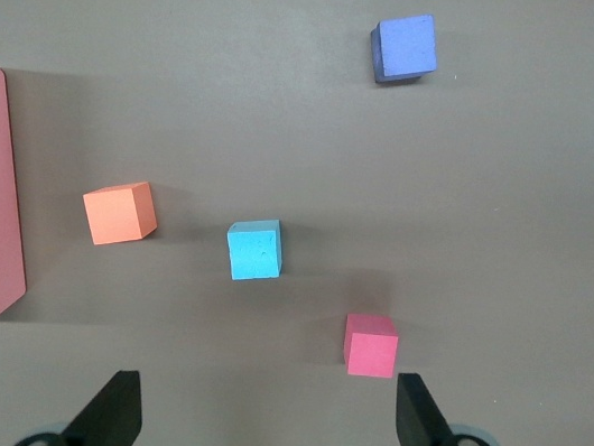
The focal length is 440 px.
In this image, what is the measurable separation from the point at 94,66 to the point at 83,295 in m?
0.30

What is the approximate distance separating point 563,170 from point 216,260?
470mm

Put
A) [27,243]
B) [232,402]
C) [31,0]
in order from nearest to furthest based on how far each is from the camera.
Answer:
[31,0]
[27,243]
[232,402]

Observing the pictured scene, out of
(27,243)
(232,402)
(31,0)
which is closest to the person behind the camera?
(31,0)

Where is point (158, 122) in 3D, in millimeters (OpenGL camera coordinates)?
(-175, 127, -549)

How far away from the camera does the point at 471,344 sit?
2.011 feet

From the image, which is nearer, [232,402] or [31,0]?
[31,0]

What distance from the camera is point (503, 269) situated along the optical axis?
58.8 cm

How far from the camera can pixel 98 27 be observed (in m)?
0.52

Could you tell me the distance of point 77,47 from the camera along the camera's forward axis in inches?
20.85

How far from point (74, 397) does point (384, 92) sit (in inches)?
24.14

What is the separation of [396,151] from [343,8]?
0.18 meters

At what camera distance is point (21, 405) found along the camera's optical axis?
640 millimetres

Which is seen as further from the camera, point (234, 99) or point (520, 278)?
point (520, 278)

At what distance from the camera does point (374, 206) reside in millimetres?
571

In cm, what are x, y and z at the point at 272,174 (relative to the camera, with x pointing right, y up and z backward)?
(-3.1, 6.3, -56.2)

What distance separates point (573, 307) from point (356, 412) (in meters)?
0.34

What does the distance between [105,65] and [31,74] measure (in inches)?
3.73

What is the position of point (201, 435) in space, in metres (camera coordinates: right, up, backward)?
(-0.143, -0.318, -0.649)

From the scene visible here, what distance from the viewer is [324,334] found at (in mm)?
611

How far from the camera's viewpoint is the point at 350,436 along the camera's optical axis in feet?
2.12

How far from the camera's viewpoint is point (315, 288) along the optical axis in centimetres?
59.7

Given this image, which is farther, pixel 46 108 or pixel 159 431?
pixel 159 431
